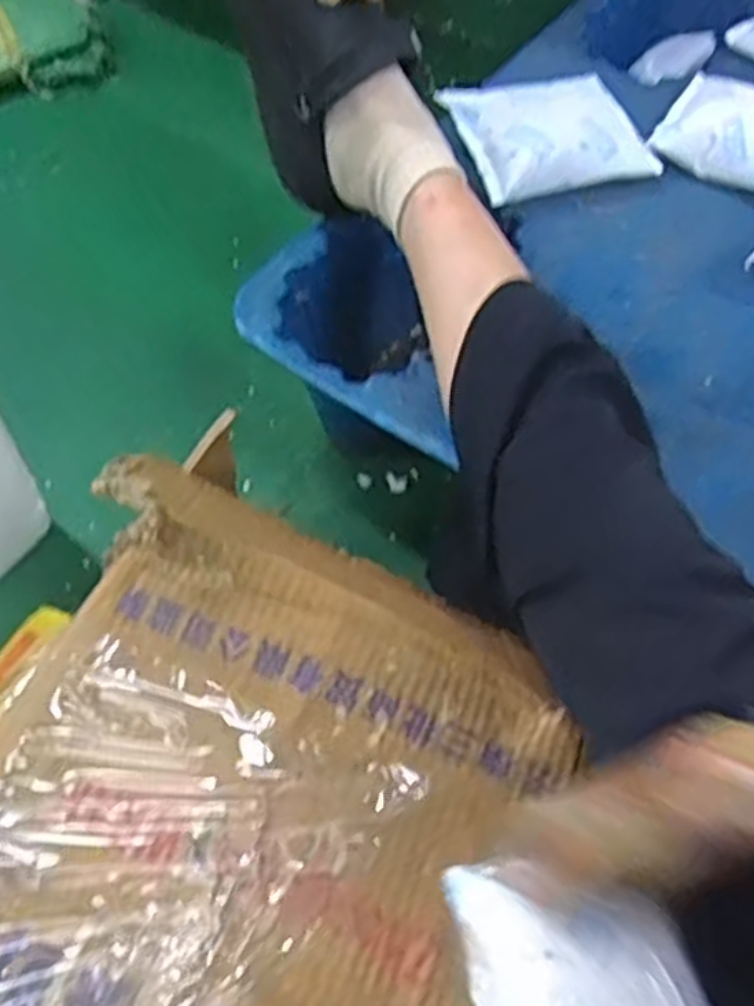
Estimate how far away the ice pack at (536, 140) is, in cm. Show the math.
Endpoints: (436, 95), (662, 170)
True size: about 20.0 cm
Size in the image = sqrt((662 - 436)^2 + (170 - 95)^2) = 238 px
Focal length: about 920 px
Distance from the camera = focal length * true size / size in the image = 920 * 20.0 / 238 = 77.3 cm
